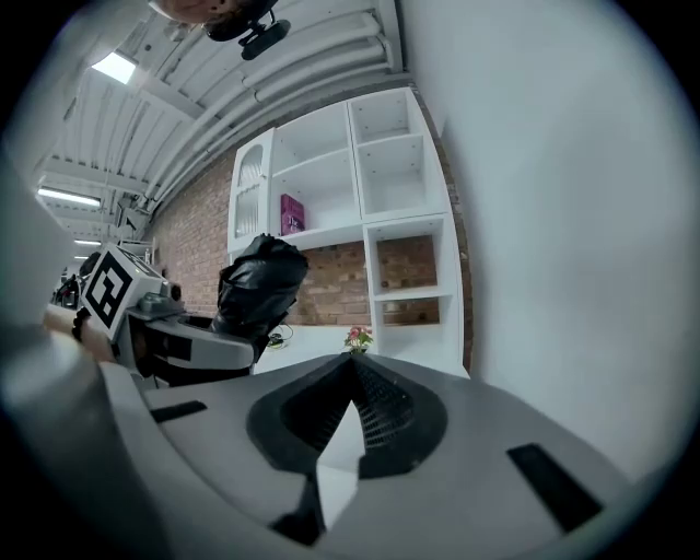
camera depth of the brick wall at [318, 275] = 0.974 meters
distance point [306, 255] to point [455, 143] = 1.016 meters
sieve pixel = not in this picture
